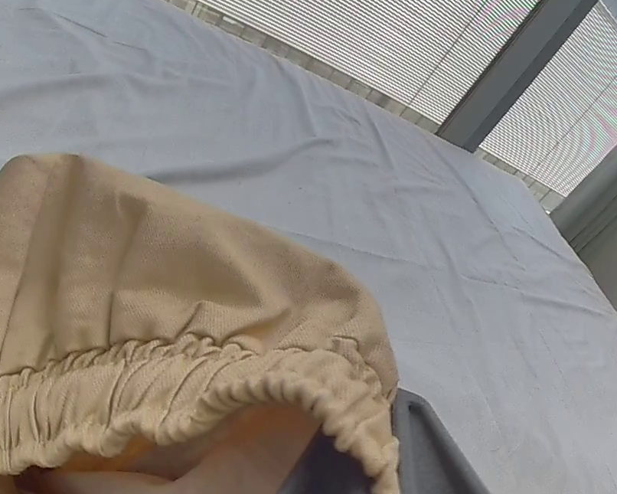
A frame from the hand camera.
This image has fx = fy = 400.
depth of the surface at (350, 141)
83.7 cm
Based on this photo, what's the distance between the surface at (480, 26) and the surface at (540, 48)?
22.6 cm
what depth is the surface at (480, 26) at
113.7 cm
